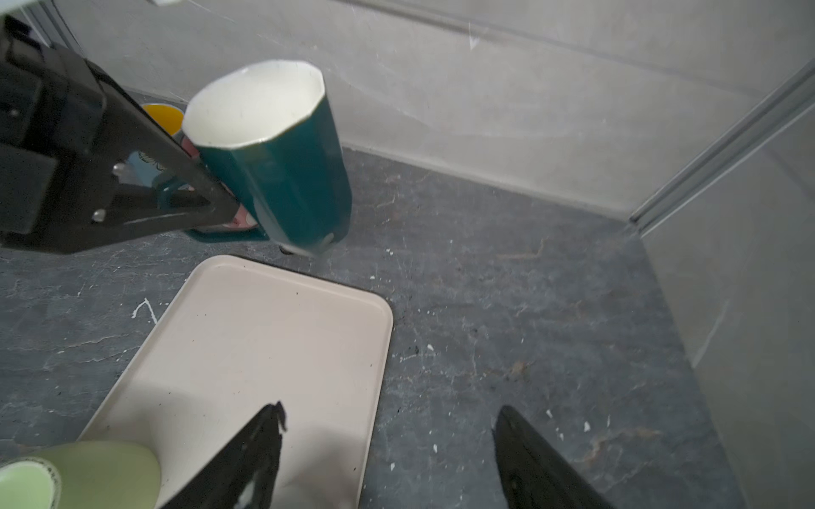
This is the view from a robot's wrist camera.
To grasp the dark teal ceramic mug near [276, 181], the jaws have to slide left.
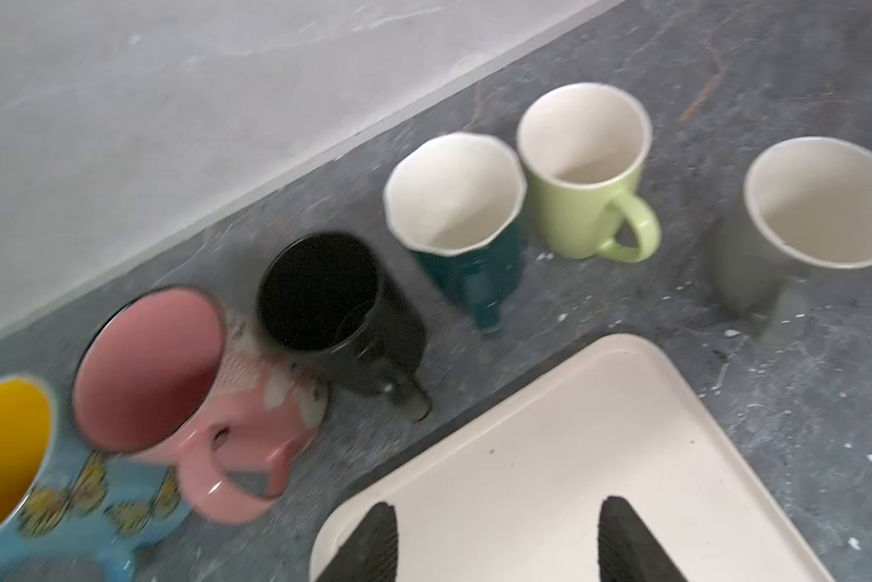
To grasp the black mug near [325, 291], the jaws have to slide left.
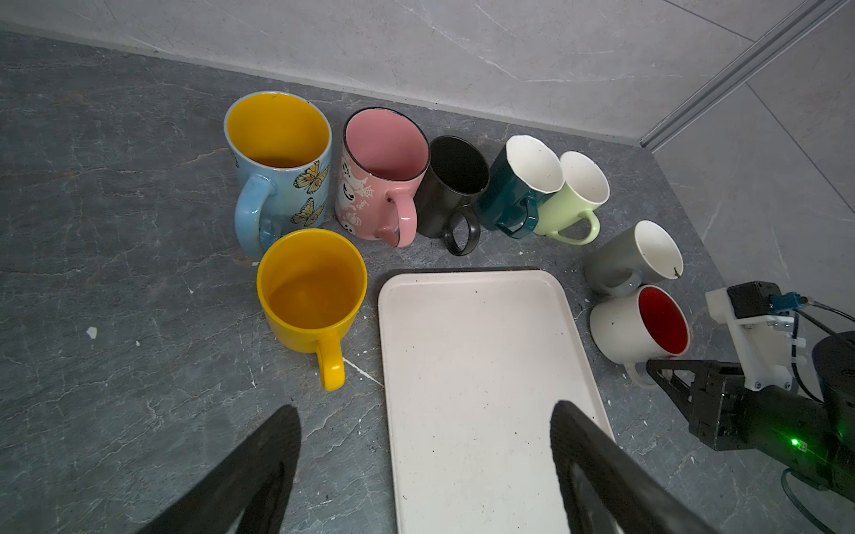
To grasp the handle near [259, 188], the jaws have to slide left.
